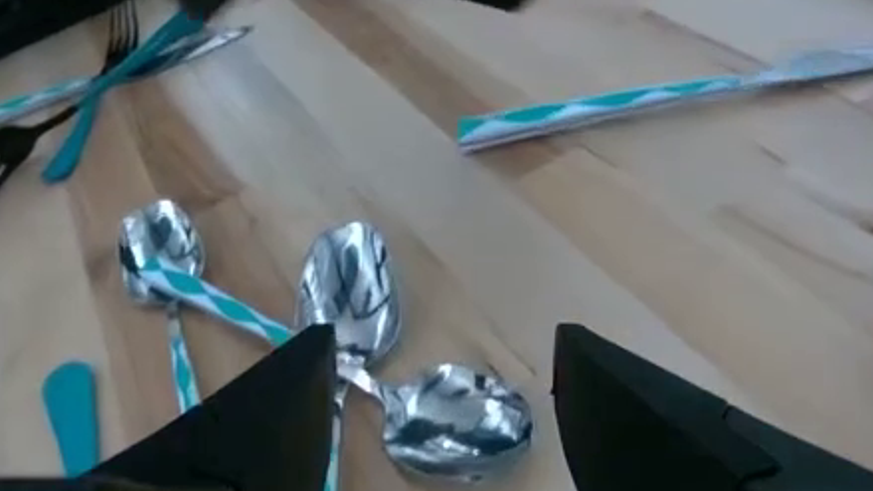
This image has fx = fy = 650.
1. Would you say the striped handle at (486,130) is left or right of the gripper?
Right
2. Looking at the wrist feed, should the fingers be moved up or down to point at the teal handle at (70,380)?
Down
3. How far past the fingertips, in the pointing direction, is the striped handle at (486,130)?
About 18.5cm
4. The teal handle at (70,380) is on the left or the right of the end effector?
Left
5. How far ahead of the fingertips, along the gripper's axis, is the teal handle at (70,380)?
About 12.0cm
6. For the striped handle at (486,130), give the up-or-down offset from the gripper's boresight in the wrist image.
Up by 0.1cm
